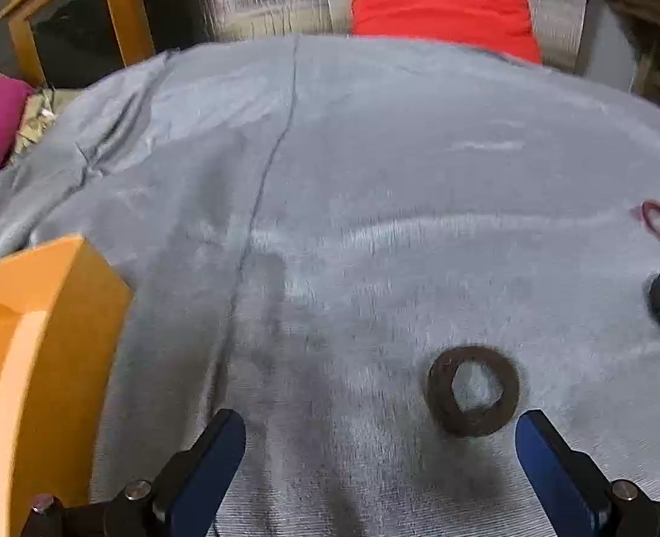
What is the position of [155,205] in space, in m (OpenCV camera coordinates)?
(-0.162, -0.061, 0.313)

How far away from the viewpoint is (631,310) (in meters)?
0.168

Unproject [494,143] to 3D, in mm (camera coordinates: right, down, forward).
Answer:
(155, -126, 319)

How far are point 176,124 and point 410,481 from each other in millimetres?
517

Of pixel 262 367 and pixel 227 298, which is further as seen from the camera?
pixel 227 298

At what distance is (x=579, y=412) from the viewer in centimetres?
13.7

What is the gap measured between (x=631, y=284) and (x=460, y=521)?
18.4 cm

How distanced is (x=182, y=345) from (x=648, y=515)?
0.217 metres

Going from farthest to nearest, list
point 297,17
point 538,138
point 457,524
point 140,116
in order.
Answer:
1. point 297,17
2. point 140,116
3. point 538,138
4. point 457,524

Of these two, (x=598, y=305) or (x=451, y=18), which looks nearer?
(x=598, y=305)

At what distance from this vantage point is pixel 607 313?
0.171m

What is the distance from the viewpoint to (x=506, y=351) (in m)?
0.169

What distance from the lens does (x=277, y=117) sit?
1.428ft

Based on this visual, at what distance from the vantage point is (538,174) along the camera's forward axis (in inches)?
10.77

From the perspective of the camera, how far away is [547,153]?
30.0 cm

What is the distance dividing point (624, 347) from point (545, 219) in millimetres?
112

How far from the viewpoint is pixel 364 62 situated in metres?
0.512

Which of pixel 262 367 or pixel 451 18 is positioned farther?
pixel 451 18

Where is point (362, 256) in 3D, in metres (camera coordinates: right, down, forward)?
(0.020, -0.008, 0.235)

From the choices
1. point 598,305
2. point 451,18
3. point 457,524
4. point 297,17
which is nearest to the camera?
point 457,524

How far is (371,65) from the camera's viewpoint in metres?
0.512

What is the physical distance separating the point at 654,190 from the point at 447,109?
0.247 meters

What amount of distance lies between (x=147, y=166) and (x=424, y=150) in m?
0.316
